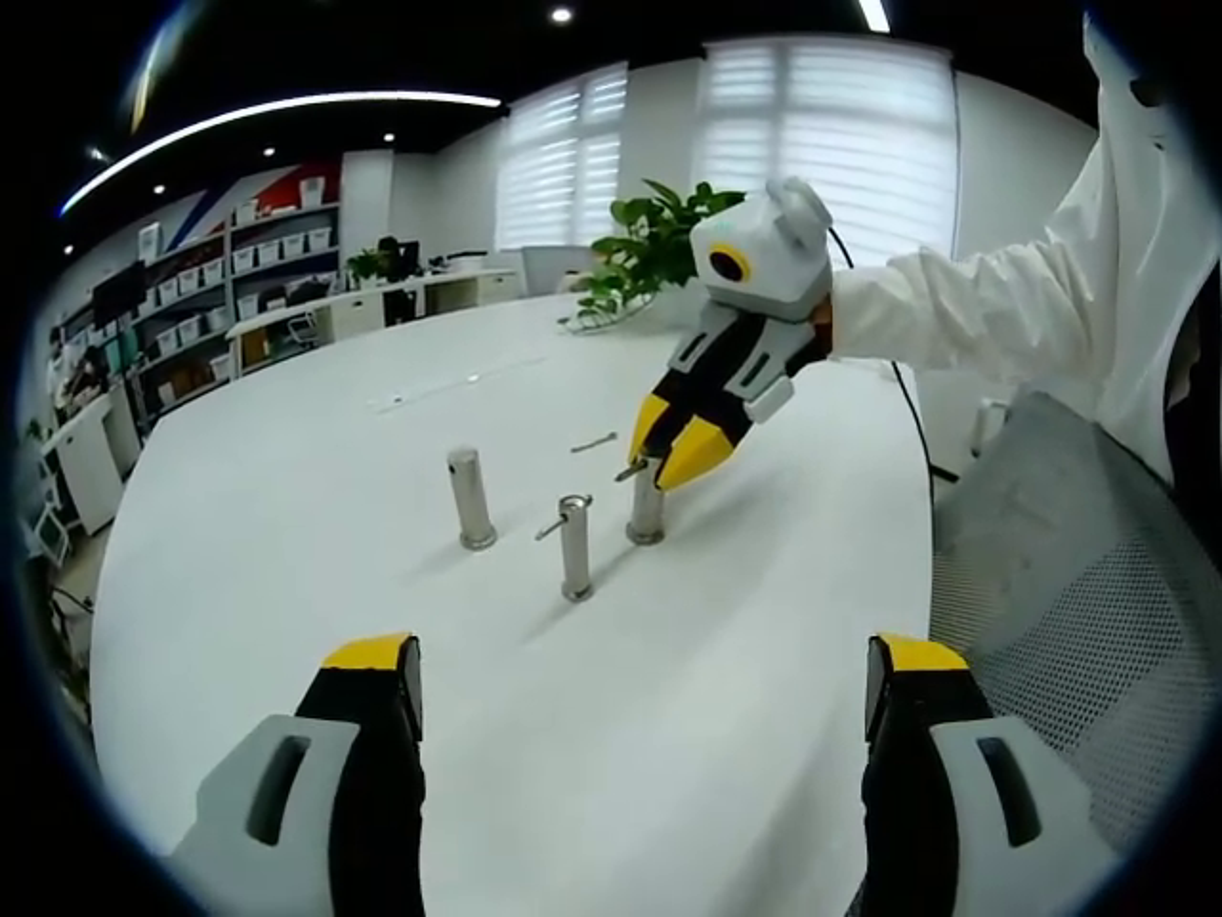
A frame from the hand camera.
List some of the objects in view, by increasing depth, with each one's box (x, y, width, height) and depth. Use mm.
1. silver metal cylinder: [559, 495, 35, 107], 216 mm
2. silver metal cylinder: [447, 447, 49, 103], 243 mm
3. silver metal cylinder: [626, 458, 38, 88], 260 mm
4. green potted plant: [561, 180, 184, 151], 783 mm
5. white window blind: [496, 65, 130, 183], 2849 mm

